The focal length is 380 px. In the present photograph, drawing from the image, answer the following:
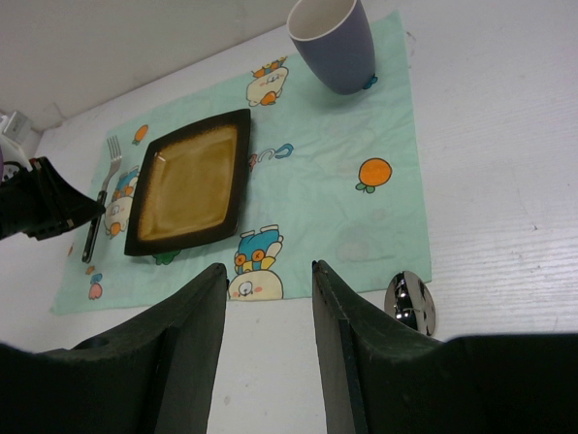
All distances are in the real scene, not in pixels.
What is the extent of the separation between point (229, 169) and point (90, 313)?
0.941 feet

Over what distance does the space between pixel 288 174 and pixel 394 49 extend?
19.9 cm

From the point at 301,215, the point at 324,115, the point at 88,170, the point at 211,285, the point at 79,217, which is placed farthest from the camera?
the point at 88,170

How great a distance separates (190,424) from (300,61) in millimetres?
524

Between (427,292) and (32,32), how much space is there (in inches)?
29.28

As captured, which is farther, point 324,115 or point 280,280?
point 324,115

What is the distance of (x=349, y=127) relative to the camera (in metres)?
0.447

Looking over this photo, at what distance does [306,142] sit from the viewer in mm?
469

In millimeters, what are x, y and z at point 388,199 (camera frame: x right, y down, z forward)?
(99, -17, 386)

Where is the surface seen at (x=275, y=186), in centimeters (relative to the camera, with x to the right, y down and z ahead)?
(-1.6, -3.6, 46.3)

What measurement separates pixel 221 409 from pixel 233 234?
18.3 centimetres

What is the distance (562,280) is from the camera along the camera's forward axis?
0.951 ft

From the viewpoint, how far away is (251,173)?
1.598 ft

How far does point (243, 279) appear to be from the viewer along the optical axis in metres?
0.430

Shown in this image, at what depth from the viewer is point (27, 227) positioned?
1.489ft

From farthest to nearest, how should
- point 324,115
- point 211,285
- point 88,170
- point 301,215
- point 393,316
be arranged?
point 88,170, point 324,115, point 301,215, point 393,316, point 211,285

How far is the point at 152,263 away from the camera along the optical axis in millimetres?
512

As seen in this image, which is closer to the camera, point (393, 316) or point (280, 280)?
point (393, 316)

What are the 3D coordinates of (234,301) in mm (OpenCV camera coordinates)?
(-61, 94, 427)

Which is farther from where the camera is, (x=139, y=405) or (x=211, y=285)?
(x=211, y=285)

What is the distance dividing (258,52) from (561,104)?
418 millimetres

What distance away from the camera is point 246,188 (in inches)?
19.02

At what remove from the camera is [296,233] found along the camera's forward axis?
42.2 centimetres
